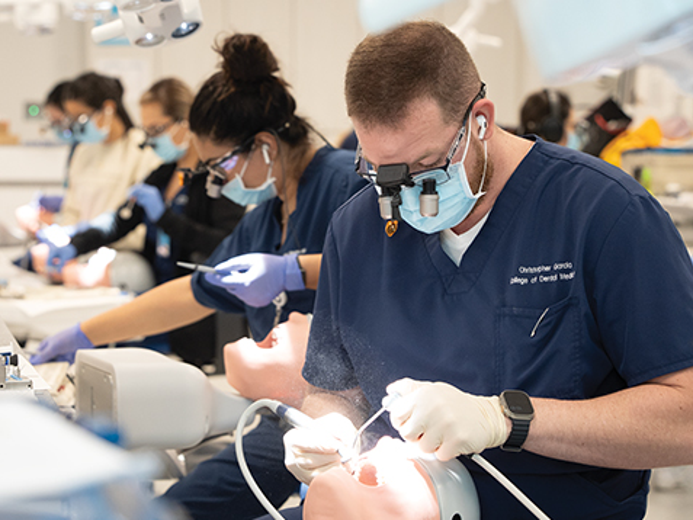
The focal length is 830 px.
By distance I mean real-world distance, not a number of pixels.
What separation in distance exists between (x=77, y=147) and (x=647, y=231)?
3.90 meters

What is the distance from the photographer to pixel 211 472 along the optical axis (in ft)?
5.76

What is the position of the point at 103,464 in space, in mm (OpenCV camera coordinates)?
(-136, 114, 460)

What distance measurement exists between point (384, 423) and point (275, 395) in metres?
0.32

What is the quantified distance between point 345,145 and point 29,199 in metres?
3.89

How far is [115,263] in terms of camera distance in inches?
138

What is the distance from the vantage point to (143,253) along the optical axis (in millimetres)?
3845

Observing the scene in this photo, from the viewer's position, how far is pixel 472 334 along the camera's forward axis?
4.37 ft

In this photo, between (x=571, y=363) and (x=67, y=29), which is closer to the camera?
(x=571, y=363)

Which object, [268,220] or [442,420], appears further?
[268,220]

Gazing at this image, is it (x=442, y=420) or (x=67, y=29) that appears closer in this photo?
(x=442, y=420)

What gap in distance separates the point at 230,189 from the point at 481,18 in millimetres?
6461

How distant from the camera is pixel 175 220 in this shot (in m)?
3.33

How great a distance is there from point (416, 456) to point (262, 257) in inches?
30.8

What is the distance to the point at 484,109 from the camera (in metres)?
1.36

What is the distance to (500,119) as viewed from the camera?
26.5 ft

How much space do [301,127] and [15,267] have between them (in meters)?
2.44

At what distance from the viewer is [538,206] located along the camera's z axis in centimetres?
135

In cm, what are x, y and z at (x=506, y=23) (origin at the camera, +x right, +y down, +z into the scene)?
(153, -226, 803)

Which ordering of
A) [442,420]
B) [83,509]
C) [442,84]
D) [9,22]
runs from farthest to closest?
[9,22] → [442,84] → [442,420] → [83,509]

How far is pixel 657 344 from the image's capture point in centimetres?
120

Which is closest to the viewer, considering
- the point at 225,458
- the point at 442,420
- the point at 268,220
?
the point at 442,420

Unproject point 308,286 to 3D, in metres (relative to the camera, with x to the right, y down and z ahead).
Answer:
(-0.09, 0.06, 1.92)
